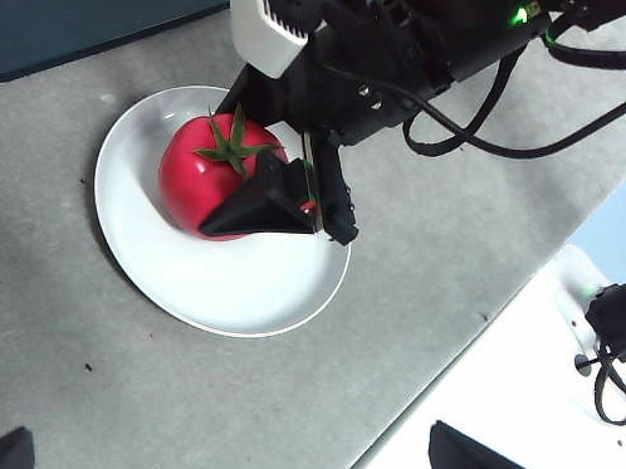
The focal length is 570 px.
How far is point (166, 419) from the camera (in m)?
0.34
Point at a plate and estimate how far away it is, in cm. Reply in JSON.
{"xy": [255, 286], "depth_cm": 39.3}
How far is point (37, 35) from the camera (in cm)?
38.7
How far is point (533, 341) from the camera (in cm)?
48.5
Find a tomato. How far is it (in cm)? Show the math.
Location: (205, 164)
Edges: (184, 227), (246, 120)
Size in pixels = √((246 - 184)² + (227 - 120)²) = 124 px
Physical size ≈ 7.6 cm
Depth = focal length · physical size / size in pixels = 570 · 7.6 / 124 = 34.9 cm
